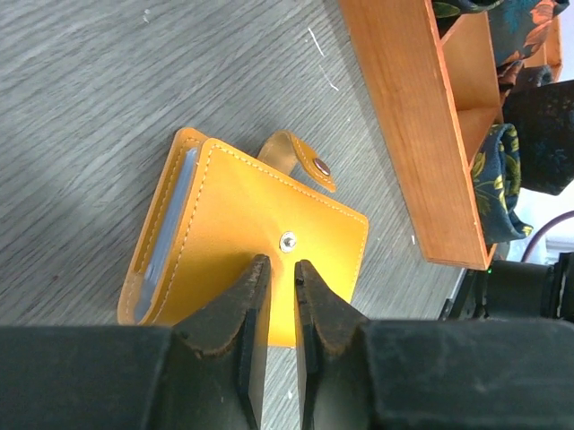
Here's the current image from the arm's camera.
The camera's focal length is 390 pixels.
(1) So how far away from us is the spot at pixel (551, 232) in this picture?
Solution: 25.3 in
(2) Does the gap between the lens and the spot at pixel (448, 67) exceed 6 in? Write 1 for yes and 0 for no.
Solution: 1
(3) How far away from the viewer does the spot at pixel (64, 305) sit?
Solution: 4.8 in
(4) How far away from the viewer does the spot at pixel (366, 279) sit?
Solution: 10.1 in
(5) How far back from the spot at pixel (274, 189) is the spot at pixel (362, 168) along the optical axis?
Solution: 3.9 in
